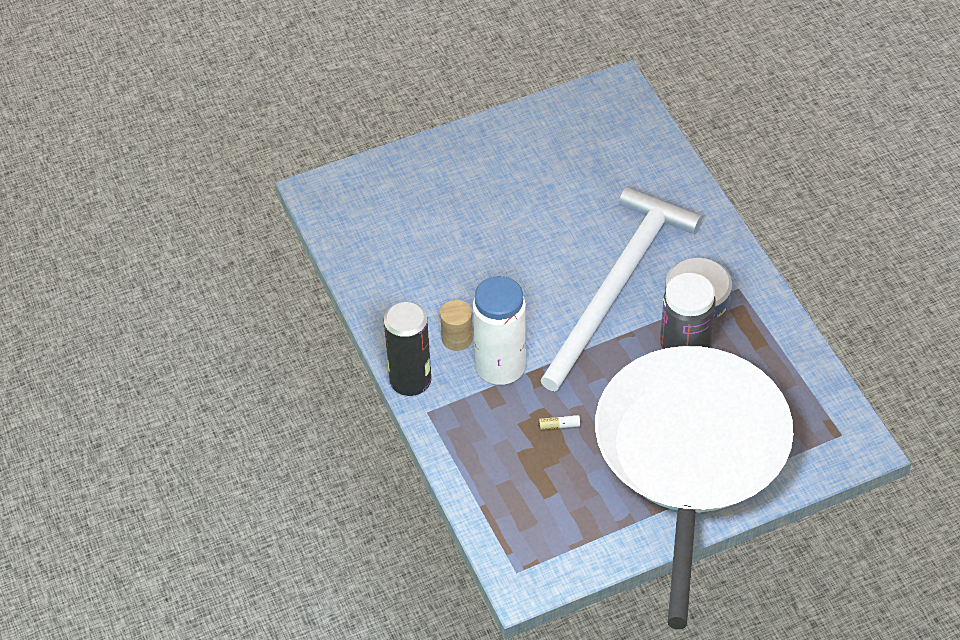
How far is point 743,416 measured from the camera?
8.432 feet

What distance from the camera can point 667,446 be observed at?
254.6 centimetres

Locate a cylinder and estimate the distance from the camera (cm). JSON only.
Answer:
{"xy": [456, 325], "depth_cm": 260.4}

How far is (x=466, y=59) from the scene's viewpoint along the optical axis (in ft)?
13.144

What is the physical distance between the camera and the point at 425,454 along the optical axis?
2552 mm

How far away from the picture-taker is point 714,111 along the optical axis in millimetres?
3909

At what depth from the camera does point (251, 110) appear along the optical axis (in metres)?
3.937

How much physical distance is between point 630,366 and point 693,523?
23.7 centimetres

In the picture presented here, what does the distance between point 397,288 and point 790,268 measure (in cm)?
117.0

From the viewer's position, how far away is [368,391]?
3534 mm

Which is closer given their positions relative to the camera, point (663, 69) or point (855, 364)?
point (855, 364)

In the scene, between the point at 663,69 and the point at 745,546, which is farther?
the point at 663,69

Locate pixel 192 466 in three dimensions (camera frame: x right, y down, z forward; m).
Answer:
(-0.479, 0.244, 3.449)

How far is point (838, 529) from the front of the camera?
3.347 meters

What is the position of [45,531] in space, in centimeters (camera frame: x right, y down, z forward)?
(-70.9, 34.5, 337.8)

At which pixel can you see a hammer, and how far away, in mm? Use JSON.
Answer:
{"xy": [618, 276], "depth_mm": 2682}

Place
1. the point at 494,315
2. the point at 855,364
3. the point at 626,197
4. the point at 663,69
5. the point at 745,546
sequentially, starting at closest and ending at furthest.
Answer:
the point at 494,315, the point at 626,197, the point at 745,546, the point at 855,364, the point at 663,69

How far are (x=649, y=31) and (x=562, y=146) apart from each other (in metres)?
1.248

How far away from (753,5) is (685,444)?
5.706 feet
